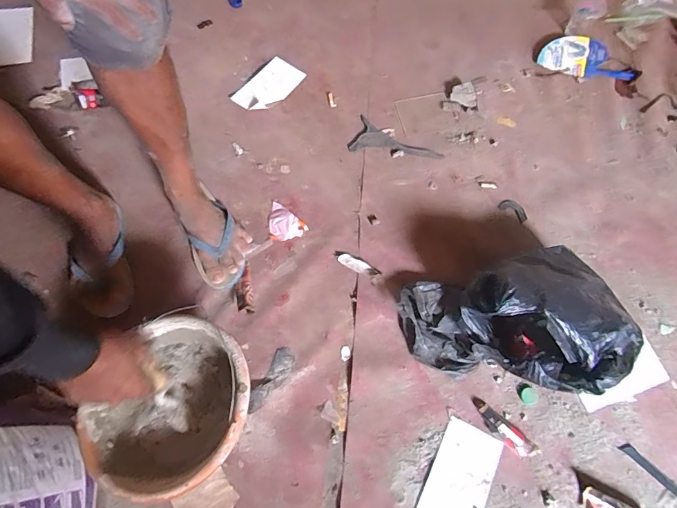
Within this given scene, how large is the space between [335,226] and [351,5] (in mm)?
652

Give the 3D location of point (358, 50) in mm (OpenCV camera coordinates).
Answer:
(51, -531, 1036)

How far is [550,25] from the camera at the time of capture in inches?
40.67

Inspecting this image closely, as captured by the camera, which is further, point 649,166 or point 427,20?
point 427,20

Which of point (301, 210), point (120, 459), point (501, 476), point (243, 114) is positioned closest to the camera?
point (120, 459)

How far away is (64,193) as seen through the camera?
2.320 ft

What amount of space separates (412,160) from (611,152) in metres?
0.44

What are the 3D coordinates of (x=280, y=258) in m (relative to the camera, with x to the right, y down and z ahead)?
(-0.123, 0.009, 0.839)

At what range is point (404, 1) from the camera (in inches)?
41.99

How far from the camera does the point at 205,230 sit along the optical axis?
799 mm

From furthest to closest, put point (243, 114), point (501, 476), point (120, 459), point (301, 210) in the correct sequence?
point (243, 114) > point (301, 210) > point (501, 476) > point (120, 459)

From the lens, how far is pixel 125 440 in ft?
2.03

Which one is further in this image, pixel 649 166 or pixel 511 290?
pixel 649 166

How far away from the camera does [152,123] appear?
652 mm

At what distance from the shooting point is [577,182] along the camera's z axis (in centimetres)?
87.1

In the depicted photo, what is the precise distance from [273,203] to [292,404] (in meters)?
0.42

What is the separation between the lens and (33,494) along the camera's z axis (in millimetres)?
540

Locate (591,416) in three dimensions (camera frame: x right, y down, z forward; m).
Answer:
(0.449, 0.289, 0.706)

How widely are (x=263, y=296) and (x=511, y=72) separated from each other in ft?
2.70

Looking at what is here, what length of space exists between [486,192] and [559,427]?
0.48 meters

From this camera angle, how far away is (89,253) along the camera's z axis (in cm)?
82.0

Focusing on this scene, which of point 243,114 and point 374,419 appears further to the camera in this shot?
point 243,114

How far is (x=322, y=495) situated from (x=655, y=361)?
0.65 metres
